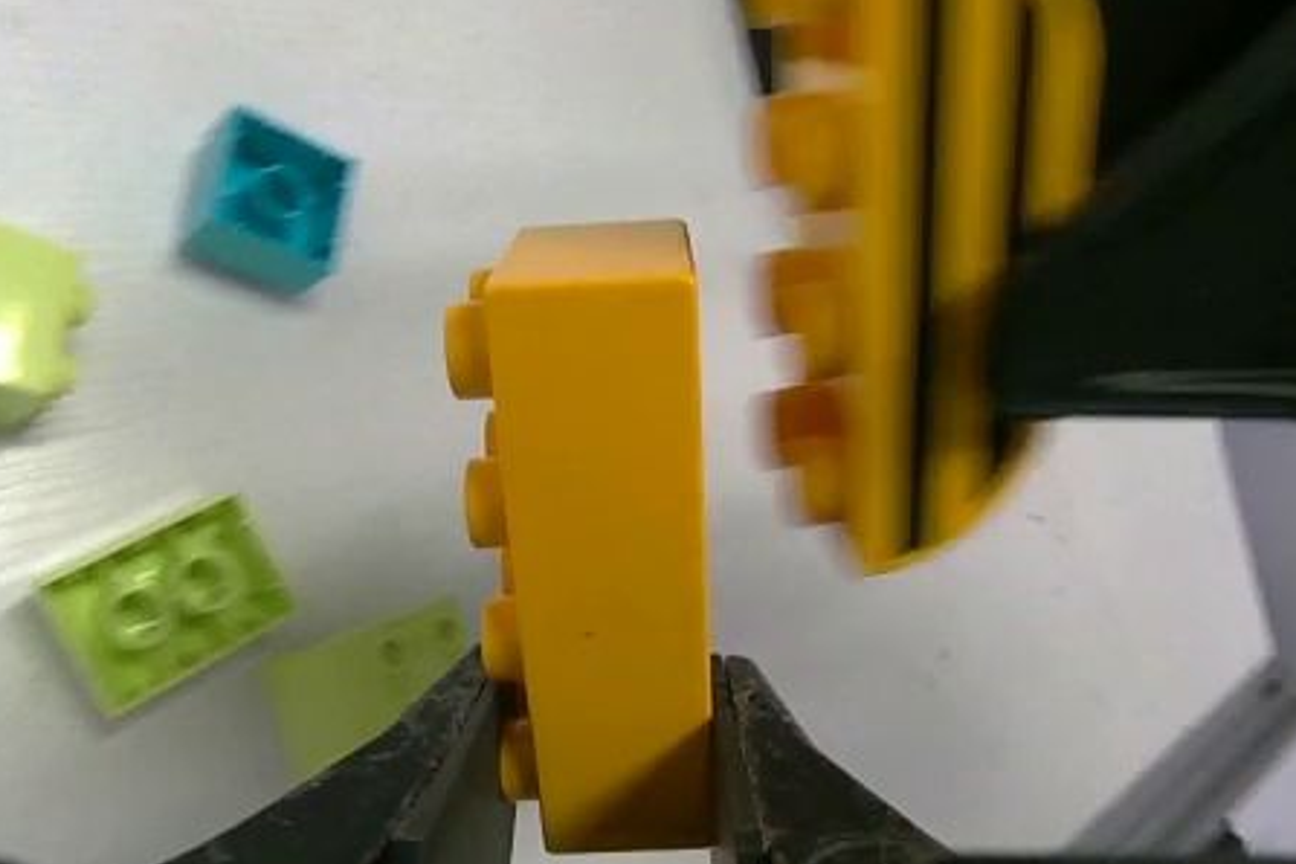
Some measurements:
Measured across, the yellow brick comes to 2.4cm.
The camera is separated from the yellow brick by 10.9cm.
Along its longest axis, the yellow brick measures 6.7cm.
